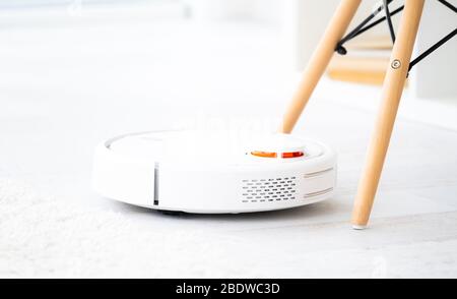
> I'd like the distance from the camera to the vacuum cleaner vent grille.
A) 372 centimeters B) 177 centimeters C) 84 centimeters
B
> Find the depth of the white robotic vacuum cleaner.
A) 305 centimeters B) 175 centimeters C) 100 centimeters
B
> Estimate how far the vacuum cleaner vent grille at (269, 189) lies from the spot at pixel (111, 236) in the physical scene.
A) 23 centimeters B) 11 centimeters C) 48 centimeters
A
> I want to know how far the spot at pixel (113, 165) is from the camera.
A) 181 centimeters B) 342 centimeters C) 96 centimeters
A
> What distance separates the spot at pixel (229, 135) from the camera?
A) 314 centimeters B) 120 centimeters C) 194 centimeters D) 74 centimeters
C
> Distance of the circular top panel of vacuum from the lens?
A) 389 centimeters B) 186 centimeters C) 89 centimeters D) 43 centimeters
B
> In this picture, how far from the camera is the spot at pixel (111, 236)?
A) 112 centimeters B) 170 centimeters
B
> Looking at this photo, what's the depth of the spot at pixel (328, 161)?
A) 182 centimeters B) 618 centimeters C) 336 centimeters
A
